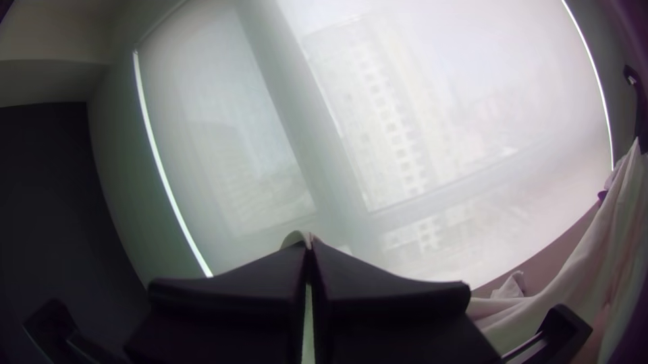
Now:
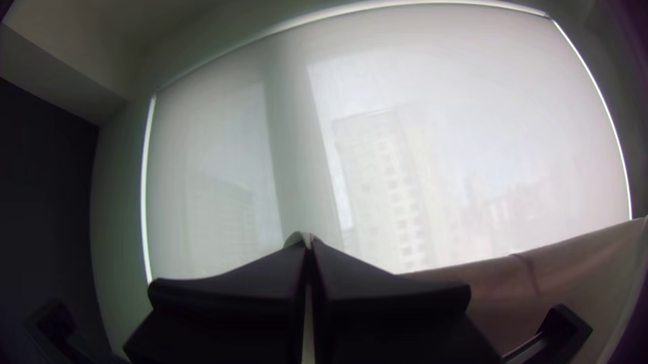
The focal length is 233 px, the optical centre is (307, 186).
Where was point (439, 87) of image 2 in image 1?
out of view
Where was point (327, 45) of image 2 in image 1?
out of view
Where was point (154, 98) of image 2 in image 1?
[135, 53]
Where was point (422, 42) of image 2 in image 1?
out of view
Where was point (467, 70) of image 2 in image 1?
out of view
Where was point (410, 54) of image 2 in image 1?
out of view
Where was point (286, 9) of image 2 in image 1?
out of view
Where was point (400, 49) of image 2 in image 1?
out of view
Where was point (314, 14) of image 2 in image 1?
out of view
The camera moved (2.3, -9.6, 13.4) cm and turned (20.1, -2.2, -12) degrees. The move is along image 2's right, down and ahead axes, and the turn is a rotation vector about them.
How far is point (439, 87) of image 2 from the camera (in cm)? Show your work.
Match in image 1: out of view, so can't triangulate
Estimated depth ≈ 50.4 cm
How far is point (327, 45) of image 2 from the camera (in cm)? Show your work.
Match in image 1: out of view, so can't triangulate
Estimated depth ≈ 60.2 cm
